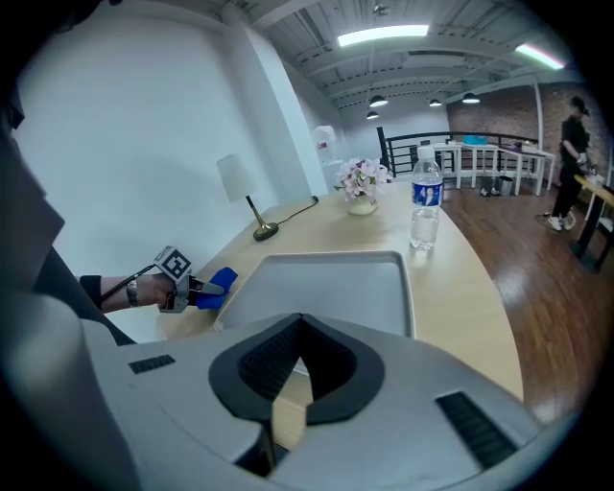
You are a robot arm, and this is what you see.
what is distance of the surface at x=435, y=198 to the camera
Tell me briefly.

The distance from the camera to the surface at x=435, y=198 is 21.9 centimetres.

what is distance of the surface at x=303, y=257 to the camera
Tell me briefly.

The distance from the camera to the surface at x=303, y=257 is 40.0 centimetres.

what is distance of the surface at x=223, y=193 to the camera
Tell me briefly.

The distance from the camera to the surface at x=223, y=193 is 78.9 centimetres.

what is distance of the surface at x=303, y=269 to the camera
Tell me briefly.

The distance from the camera to the surface at x=303, y=269 is 37.3 centimetres.

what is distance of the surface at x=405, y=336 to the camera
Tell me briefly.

The distance from the camera to the surface at x=405, y=336 is 16.4 centimetres.

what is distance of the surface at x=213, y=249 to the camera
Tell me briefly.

The distance from the camera to the surface at x=213, y=249 is 71.8 centimetres.

